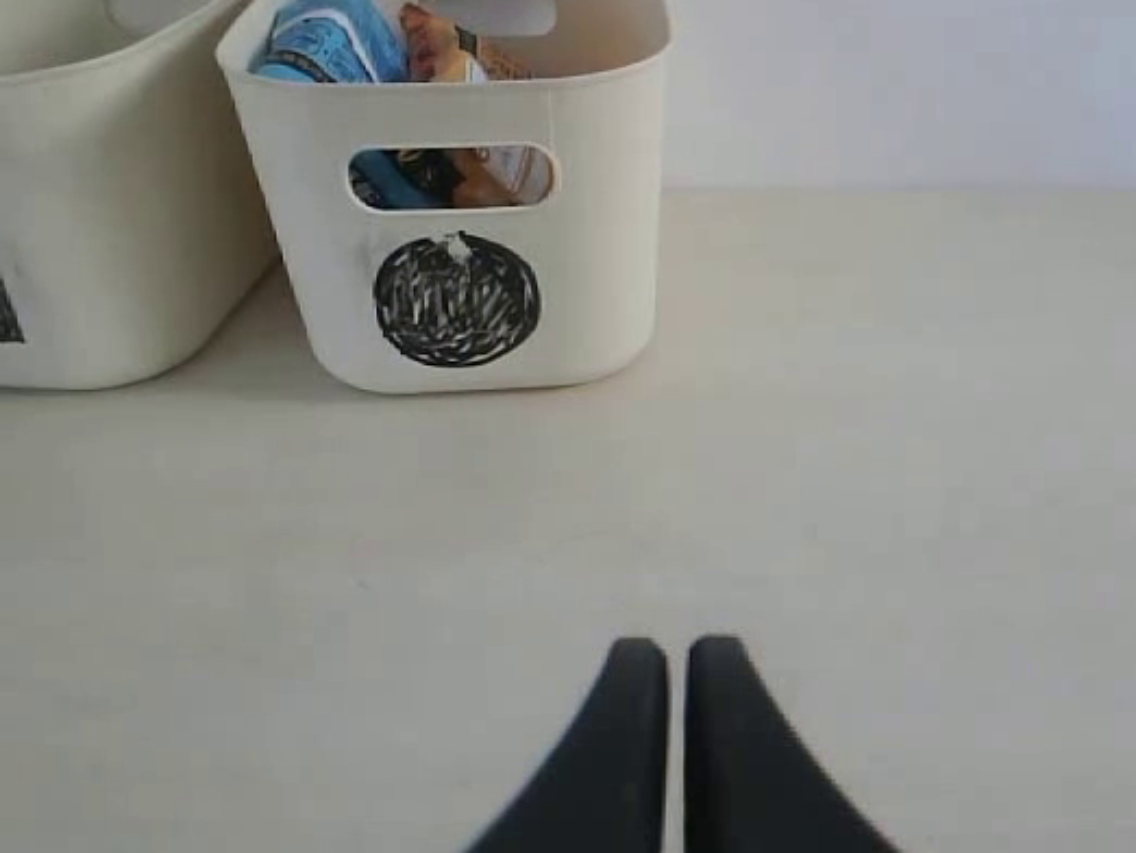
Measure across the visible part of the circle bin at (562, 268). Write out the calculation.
Actual size ≈ 15.8 cm
Opposite edges: (257, 170), (660, 170)
Size in pixels = 660 - 257 = 403 px
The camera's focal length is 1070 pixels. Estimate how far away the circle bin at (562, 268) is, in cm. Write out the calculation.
Depth = focal length × actual size / size in pixels = 1070 × 15.8 / 403 = 42.0 cm
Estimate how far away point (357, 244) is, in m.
0.427
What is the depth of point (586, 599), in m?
0.377
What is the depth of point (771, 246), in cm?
60.6
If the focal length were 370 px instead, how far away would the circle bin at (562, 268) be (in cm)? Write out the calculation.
Depth = focal length × actual size / size in pixels = 370 × 15.8 / 403 = 14.5 cm
